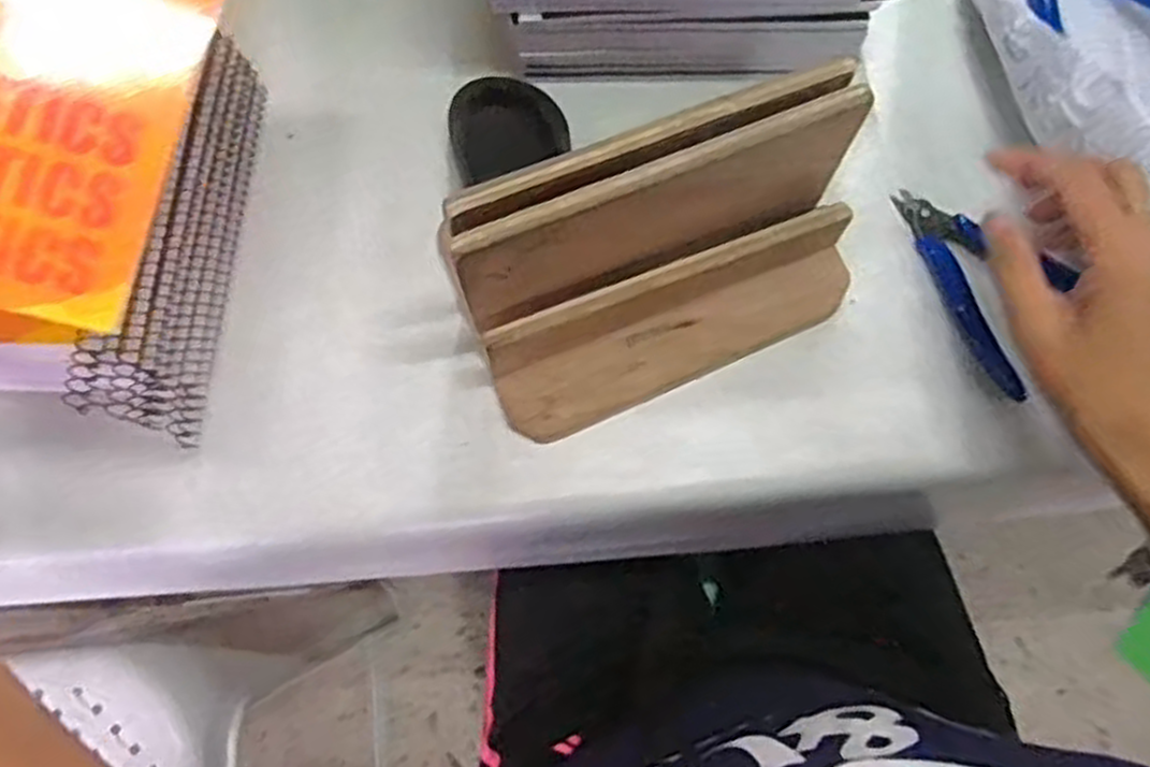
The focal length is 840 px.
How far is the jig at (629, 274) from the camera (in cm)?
41.4
